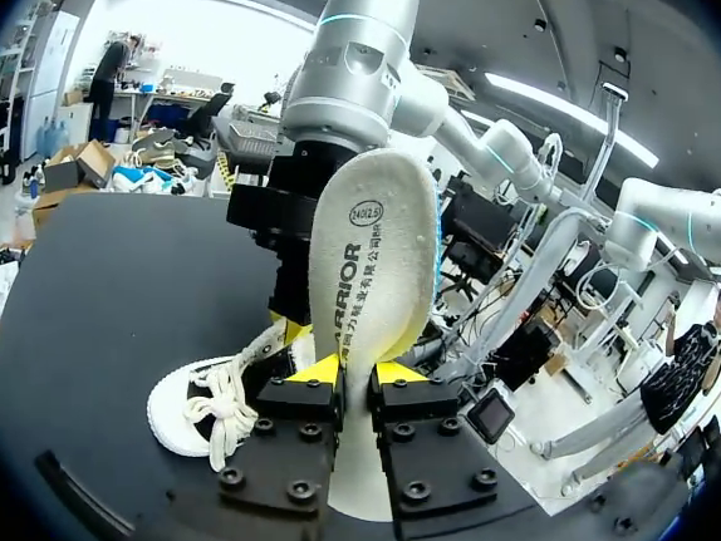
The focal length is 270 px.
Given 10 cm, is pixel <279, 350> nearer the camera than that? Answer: No
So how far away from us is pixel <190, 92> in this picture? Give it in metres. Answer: Depth: 2.720 m.
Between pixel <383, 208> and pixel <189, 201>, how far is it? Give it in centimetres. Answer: Somewhere around 64.8 cm.
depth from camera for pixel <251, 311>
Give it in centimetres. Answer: I'd estimate 38.8 cm.
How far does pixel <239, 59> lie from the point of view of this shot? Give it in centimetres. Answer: Pixel <239, 59> sits about 285.9 cm away.
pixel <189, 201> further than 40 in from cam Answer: No
